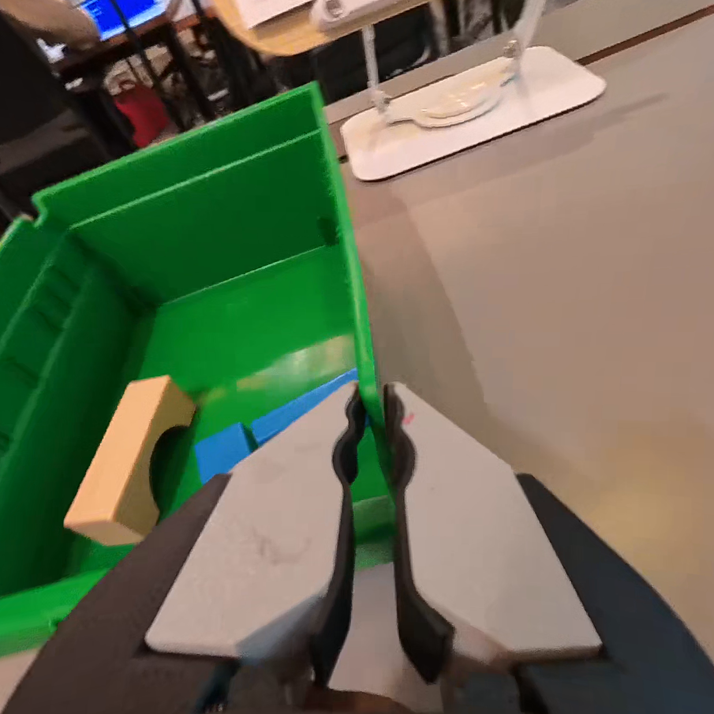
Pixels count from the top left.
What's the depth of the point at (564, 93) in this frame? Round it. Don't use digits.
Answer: Forty-four centimetres.
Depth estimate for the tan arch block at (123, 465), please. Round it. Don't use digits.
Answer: Twenty-three centimetres.
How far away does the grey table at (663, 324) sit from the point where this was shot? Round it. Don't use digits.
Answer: Twenty-three centimetres.
